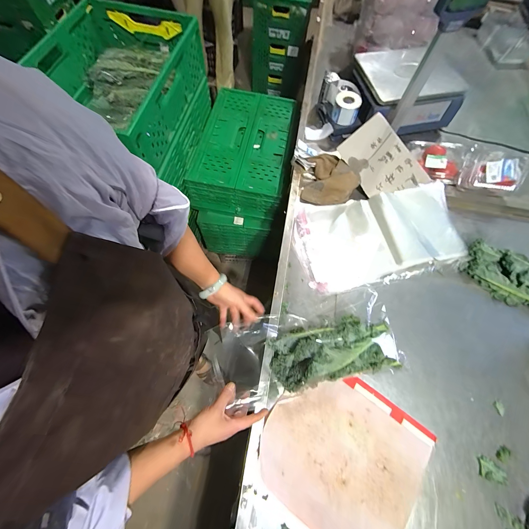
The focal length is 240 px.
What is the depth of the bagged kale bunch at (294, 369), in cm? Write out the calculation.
Opposite edges: (214, 373), (388, 323)
Physical size ~ 42.5 cm
Size in pixels = sqrt((388 - 214)**2 + (373 - 323)**2) = 181 px
Distance from the camera = focal length * physical size / size in pixels = 240 * 42.5 / 181 = 56.4 cm
